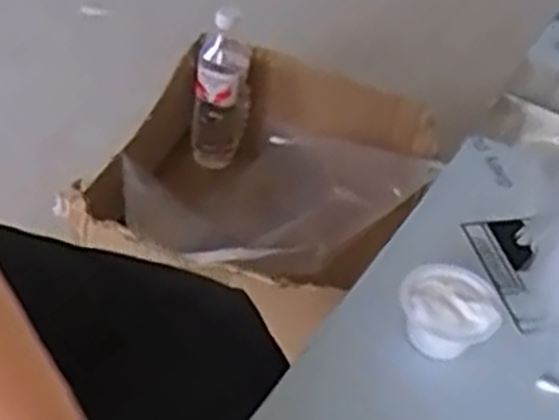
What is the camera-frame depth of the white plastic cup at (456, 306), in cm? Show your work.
Opposite edges: (402, 311), (500, 312)
True size across the line of sight ≈ 5.5 cm
Size in the image = √((500 − 402)² + (312 − 311)²) = 98 px
Focal length ≈ 900 px
Distance = focal length × true size / size in the image = 900 × 5.5 / 98 = 50.5 cm
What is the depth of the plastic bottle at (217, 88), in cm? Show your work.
Opposite edges: (228, 7), (217, 169)
True size across the line of sight ≈ 22.2 cm
Size in the image = √((228 − 217)² + (169 − 7)²) = 162 px
Distance = focal length × true size / size in the image = 900 × 22.2 / 162 = 123.3 cm
